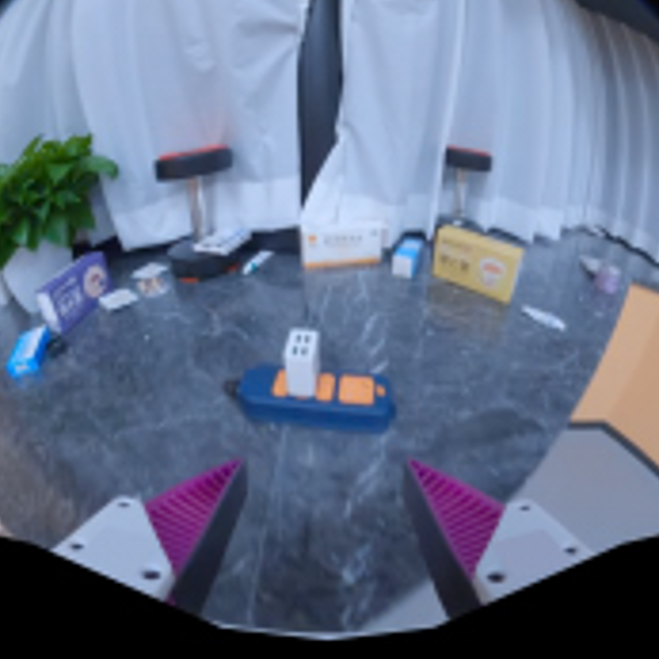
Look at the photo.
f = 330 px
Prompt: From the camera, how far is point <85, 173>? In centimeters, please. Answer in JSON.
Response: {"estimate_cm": 50.7}

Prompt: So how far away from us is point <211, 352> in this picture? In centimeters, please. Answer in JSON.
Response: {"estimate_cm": 45.6}

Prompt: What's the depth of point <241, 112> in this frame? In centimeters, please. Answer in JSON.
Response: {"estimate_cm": 53.3}

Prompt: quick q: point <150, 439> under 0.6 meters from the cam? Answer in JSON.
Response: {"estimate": true}

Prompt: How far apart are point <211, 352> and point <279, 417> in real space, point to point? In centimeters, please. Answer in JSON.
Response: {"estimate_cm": 17.0}

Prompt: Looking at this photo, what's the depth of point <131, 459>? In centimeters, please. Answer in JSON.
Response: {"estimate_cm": 29.4}

